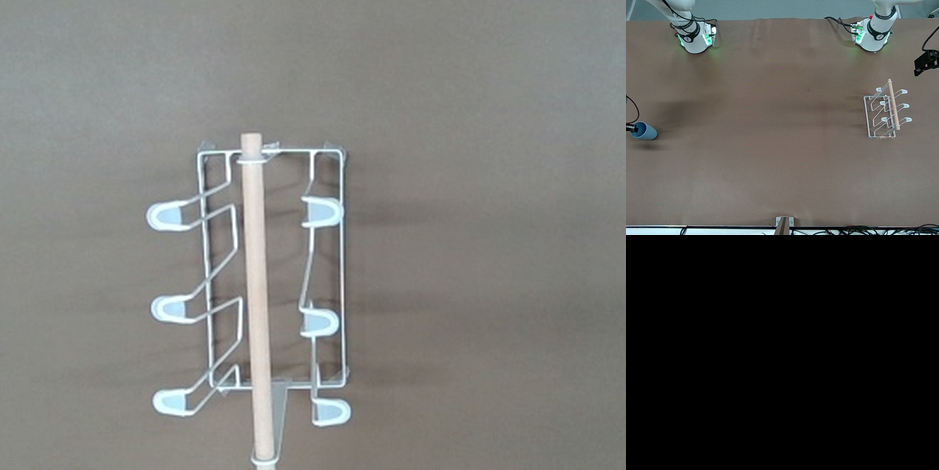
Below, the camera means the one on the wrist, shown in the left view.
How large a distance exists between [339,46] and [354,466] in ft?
1.340

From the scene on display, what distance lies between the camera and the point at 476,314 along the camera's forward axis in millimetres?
618

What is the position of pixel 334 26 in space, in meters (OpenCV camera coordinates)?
(0.019, -0.182, 0.582)

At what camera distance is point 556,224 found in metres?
0.604

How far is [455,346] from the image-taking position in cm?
62.3

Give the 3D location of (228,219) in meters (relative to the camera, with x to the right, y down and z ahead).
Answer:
(-0.080, -0.013, 0.607)

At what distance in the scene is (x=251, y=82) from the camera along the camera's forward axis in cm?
59.0

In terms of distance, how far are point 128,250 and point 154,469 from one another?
23.0cm

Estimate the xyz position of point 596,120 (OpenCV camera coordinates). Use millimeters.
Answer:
(258, -103, 590)

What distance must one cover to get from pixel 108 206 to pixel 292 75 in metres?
0.211

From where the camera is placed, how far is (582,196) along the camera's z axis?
0.600 m

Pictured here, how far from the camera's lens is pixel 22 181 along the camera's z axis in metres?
0.607

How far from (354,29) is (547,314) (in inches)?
12.71

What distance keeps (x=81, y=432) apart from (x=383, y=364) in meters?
0.317

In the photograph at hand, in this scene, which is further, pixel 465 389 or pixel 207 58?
pixel 465 389

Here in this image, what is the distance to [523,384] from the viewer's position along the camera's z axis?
628 millimetres

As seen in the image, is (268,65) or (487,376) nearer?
(268,65)

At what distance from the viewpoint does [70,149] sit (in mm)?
602

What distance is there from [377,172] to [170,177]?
0.192 meters

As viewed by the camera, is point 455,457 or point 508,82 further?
point 455,457

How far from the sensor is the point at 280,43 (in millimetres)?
584
